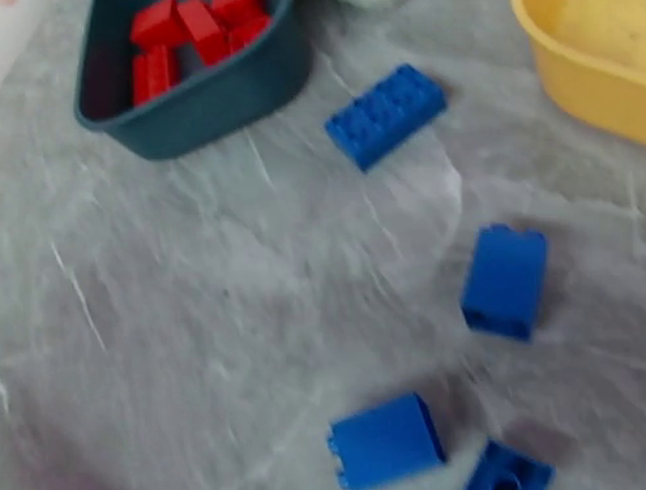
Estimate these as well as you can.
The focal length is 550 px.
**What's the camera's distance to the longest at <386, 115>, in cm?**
29.6 centimetres

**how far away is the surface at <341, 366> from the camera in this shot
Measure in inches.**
10.4 inches

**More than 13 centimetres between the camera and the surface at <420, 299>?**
yes

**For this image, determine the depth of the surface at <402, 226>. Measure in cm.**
28.6 centimetres

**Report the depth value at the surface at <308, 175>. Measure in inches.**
12.7 inches

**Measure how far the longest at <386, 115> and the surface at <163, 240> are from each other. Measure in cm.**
15.9 centimetres

